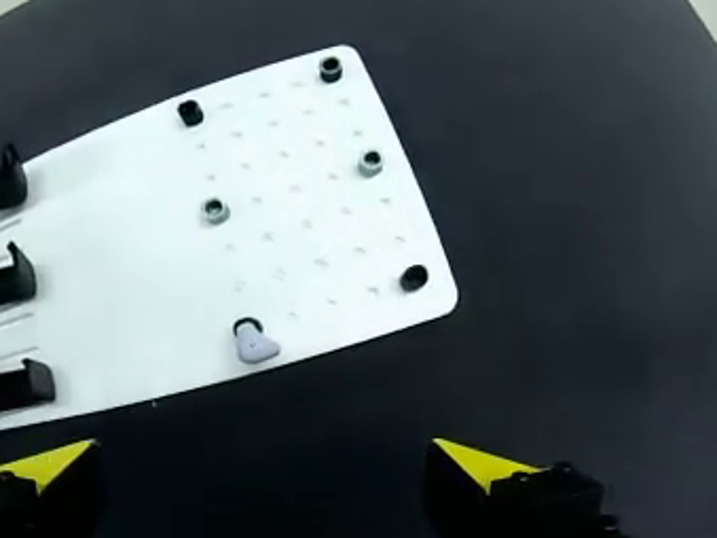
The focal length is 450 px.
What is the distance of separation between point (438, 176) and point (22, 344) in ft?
0.802

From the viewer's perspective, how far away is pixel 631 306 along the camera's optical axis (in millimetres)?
220

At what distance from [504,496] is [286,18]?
0.898 feet

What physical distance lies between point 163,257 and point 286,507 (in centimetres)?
13.8

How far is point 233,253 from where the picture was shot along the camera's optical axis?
0.212m

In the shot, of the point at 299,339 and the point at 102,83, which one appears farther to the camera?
the point at 102,83

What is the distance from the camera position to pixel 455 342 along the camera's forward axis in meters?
0.210

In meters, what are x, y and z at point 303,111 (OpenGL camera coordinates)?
(-0.027, 0.085, -0.231)

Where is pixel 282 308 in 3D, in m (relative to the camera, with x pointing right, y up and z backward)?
(-0.036, -0.018, -0.207)

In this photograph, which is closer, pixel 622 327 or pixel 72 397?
pixel 72 397

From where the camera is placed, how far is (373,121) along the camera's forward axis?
0.232 m

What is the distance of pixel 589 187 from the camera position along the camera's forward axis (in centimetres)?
23.3

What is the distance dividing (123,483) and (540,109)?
0.311m

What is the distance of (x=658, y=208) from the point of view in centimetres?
23.4

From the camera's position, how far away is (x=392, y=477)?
19.5 centimetres

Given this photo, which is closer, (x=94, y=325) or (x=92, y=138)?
(x=94, y=325)

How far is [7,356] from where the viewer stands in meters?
0.191

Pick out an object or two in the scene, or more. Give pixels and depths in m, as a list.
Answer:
- loose earbud [254,344]: 0.179 m
- board [305,231]: 0.216 m
